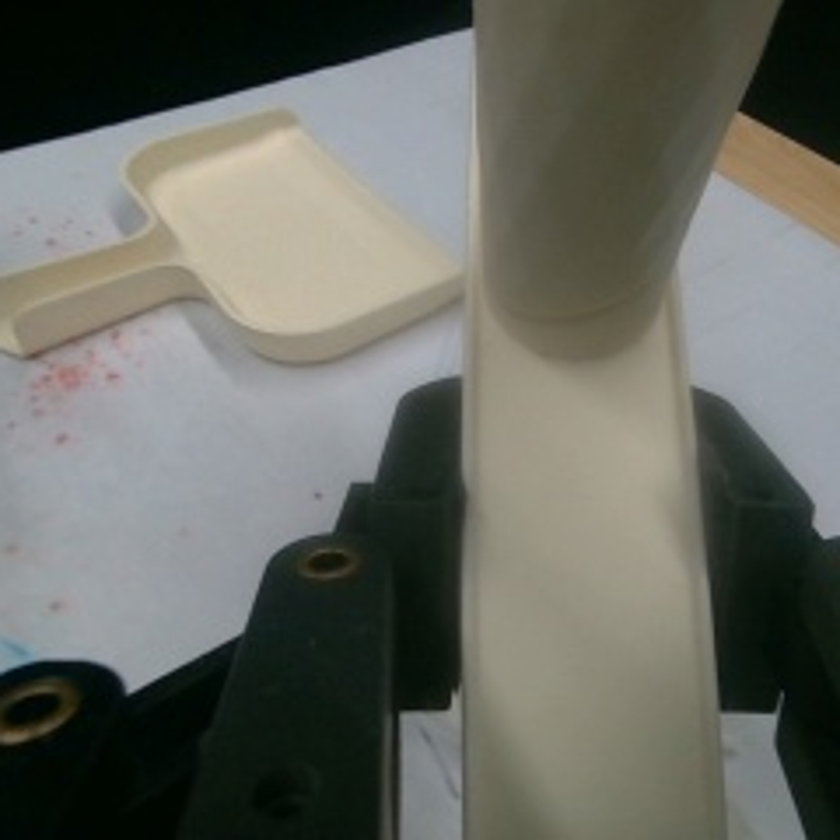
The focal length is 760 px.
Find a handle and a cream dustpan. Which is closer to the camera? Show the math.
Handle: pixel (47, 306), depth: about 28.7 cm
Cream dustpan: pixel (271, 239), depth: about 35.1 cm
Compare the depths: 28.7 < 35.1
Closer to the camera: handle
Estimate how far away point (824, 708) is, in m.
0.068
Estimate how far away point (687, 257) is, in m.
0.355
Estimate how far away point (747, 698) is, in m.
0.081
